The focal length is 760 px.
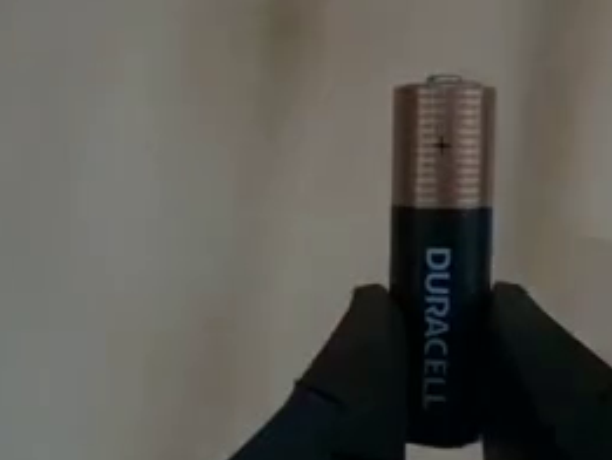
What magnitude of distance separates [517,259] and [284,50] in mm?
95

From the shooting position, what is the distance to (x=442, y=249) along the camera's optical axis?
9.9 centimetres

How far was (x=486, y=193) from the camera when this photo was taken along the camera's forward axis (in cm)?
10.1

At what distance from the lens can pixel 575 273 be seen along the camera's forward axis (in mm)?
223

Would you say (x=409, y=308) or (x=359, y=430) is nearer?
(x=359, y=430)

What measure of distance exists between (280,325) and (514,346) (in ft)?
0.490

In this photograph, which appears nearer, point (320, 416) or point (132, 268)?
point (320, 416)

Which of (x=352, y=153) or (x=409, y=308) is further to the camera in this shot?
(x=352, y=153)

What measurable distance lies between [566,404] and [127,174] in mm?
188

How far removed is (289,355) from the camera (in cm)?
22.8

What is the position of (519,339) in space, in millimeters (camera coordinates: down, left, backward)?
(12, -24, -86)

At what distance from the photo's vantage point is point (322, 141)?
23.3 centimetres

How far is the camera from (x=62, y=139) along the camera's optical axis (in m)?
0.240

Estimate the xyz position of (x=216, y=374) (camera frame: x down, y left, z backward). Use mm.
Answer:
(42, 26, -229)

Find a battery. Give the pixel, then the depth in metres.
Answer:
(442, 259), 0.099 metres

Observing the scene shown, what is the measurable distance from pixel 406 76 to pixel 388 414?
0.176 m

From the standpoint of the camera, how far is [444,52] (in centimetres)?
23.2

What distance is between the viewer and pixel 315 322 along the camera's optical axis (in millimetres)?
228
